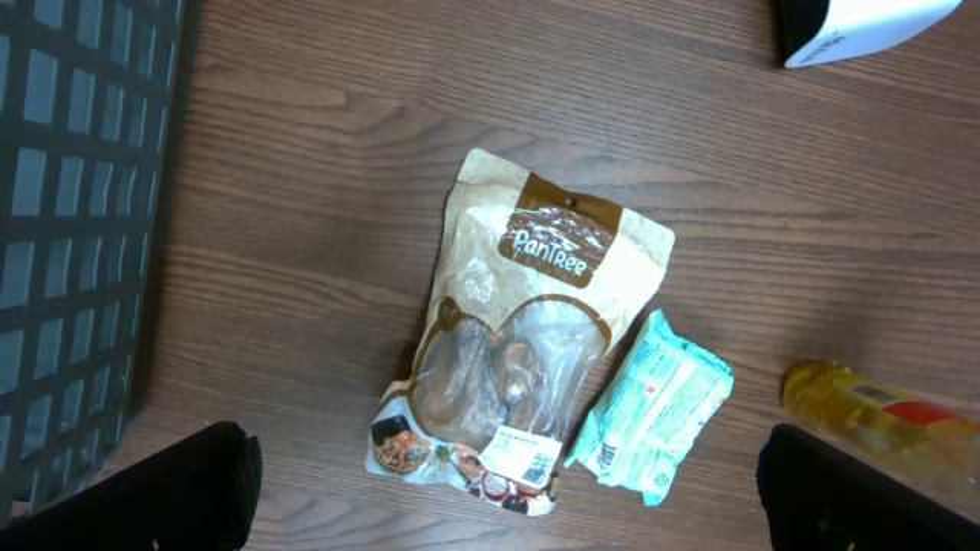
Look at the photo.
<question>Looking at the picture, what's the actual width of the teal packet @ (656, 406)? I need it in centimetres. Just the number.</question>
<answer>7.3</answer>
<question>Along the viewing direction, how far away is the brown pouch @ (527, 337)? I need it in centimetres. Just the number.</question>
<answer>33.6</answer>
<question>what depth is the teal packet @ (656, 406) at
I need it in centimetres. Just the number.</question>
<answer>34.1</answer>
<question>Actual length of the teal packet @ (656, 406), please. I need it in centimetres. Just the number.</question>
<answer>11.7</answer>
